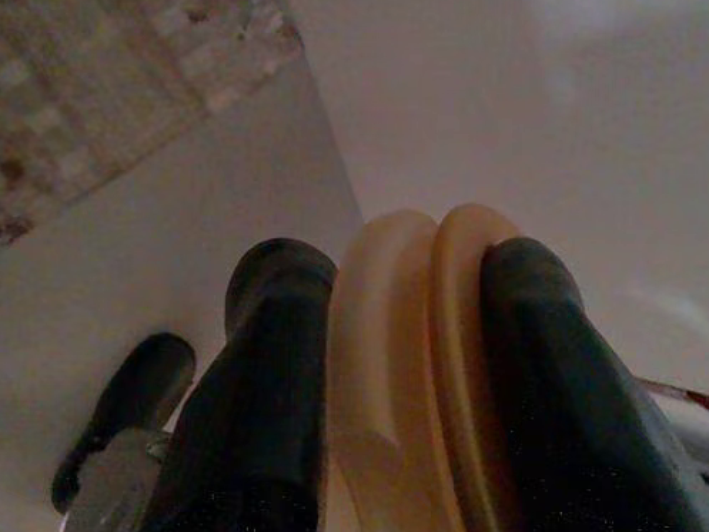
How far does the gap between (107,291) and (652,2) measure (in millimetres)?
538

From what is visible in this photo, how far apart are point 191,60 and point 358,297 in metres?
0.586

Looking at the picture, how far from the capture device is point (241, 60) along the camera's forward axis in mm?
605

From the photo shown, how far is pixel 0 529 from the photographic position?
0.574 metres

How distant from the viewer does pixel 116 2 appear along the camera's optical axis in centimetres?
56.4

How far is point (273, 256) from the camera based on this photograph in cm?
9.1

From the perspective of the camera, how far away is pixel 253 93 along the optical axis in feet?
2.017

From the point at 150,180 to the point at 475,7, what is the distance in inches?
15.55

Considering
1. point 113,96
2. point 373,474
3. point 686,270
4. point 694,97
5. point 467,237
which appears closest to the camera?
point 373,474

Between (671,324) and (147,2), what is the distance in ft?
1.806

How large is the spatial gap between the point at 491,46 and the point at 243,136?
13.95 inches

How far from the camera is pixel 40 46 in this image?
0.547 meters

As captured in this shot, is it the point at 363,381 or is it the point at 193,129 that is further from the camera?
the point at 193,129

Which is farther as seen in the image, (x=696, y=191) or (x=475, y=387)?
(x=696, y=191)

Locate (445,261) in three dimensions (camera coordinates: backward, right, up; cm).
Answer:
(-8.5, 1.3, 0.1)

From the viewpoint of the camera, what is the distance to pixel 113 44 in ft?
1.864

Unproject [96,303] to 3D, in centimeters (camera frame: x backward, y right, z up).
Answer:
(-59.0, -26.0, -3.7)

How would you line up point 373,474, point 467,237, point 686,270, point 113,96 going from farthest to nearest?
point 113,96 → point 686,270 → point 467,237 → point 373,474

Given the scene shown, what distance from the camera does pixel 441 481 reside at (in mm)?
63

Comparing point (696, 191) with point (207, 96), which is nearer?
point (696, 191)

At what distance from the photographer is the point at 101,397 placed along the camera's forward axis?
1.965 ft

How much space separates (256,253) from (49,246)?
0.552 metres

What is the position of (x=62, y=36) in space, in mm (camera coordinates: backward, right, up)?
(-552, -283, 222)
